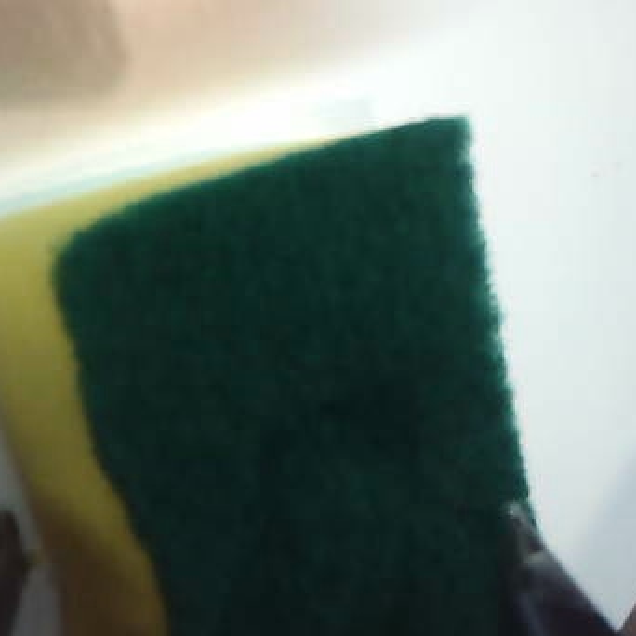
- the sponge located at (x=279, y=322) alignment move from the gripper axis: 3 millimetres right, then 22 millimetres up
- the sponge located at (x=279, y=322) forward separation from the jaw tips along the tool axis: 12 millimetres
